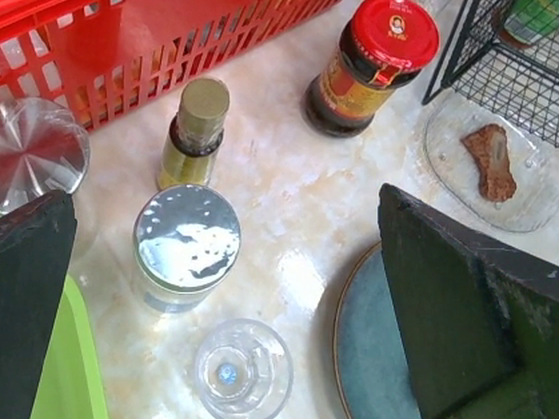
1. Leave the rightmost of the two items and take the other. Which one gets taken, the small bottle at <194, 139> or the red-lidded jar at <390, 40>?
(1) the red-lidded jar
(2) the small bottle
2
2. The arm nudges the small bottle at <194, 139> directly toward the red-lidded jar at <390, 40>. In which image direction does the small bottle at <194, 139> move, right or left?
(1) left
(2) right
2
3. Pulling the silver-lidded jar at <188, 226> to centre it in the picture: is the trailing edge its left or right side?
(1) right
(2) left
2
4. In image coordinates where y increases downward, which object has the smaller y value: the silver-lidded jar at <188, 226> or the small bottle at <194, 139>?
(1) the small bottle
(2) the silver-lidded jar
1
